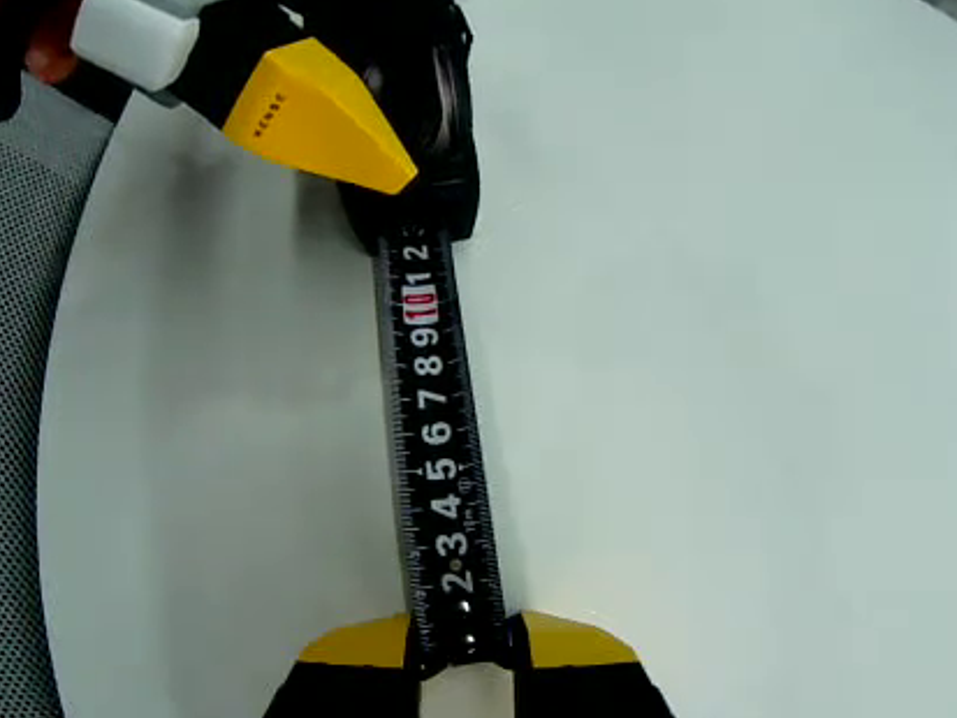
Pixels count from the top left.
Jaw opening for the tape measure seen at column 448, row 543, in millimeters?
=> approx. 23 millimeters
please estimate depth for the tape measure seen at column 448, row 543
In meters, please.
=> approx. 0.118 meters
